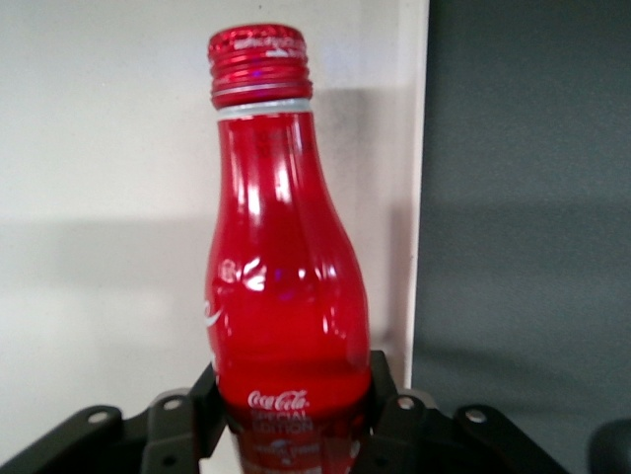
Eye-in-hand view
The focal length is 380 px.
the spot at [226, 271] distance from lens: 4 inches.
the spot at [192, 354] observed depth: 7 inches.
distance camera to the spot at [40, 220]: 7 inches.
